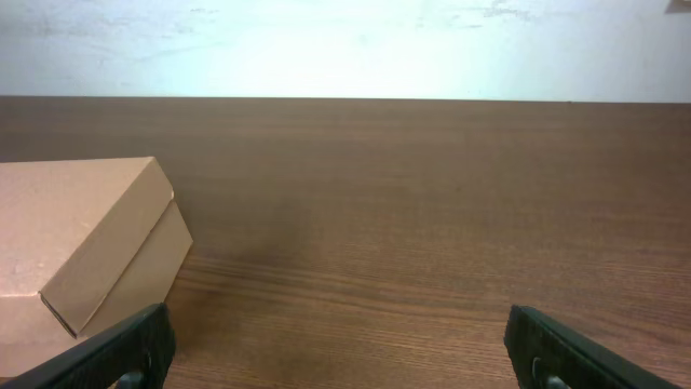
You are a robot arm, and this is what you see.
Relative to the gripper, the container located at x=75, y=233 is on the left.
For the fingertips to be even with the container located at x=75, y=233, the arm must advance 11.4cm.
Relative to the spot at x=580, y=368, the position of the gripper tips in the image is higher.
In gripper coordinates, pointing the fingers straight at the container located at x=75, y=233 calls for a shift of 16.8cm left and 4.2cm down.
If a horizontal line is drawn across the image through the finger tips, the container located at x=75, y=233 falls above it.
